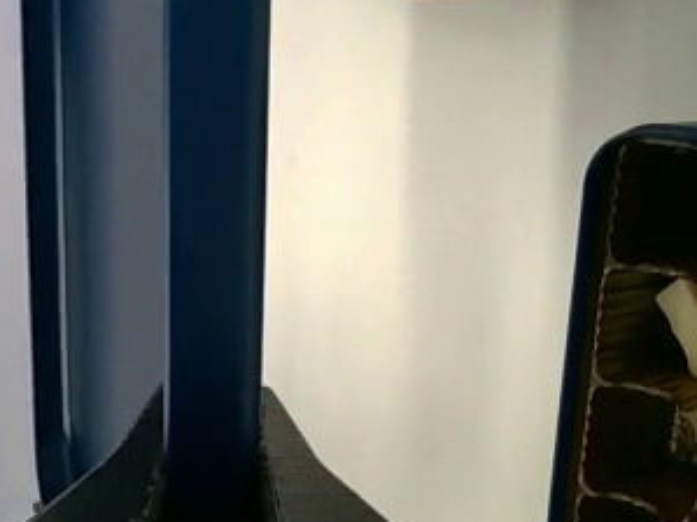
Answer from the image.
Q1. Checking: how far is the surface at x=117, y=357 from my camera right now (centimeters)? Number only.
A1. 21.6

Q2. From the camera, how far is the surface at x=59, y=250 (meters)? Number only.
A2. 0.278

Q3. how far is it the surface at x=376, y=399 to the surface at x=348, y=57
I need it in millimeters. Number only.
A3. 193

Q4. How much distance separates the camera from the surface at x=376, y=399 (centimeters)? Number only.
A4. 52.5

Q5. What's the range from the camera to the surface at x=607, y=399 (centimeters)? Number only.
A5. 34.1

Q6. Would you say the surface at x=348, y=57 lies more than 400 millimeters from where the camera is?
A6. yes

